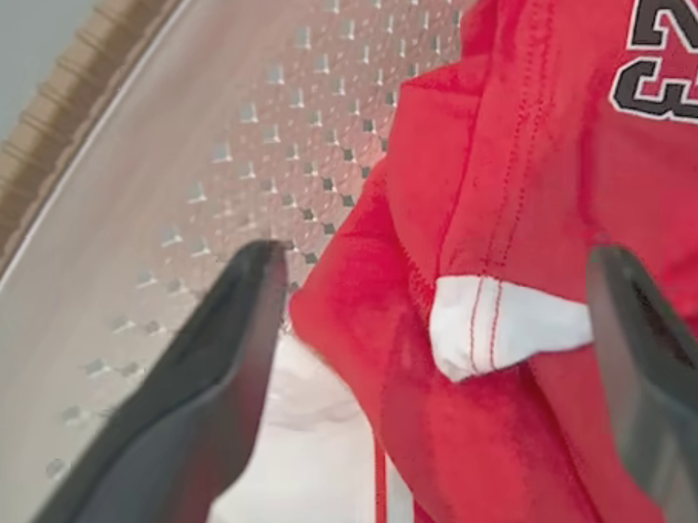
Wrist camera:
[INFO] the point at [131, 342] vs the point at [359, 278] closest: The point at [131, 342].
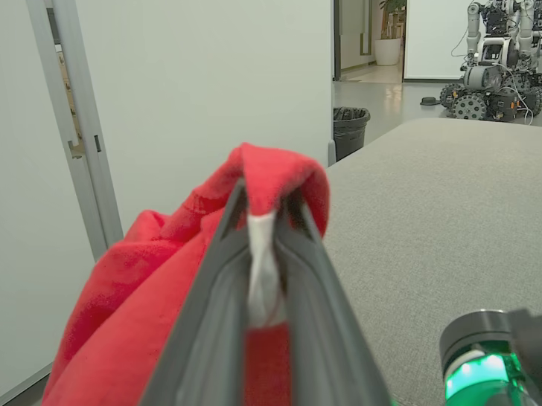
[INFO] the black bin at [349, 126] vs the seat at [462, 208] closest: The seat.
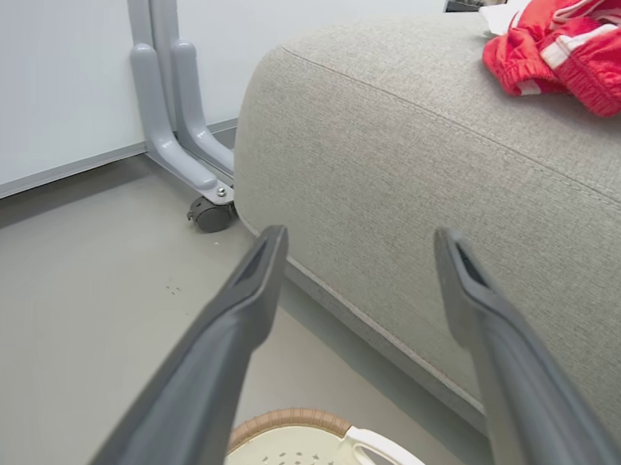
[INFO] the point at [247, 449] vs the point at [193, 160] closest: The point at [247, 449].
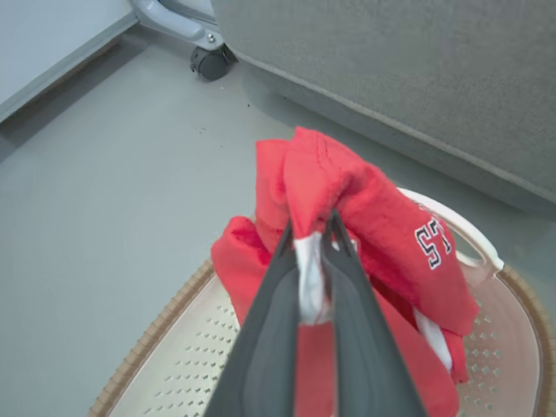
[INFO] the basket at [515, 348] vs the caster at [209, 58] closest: The basket.
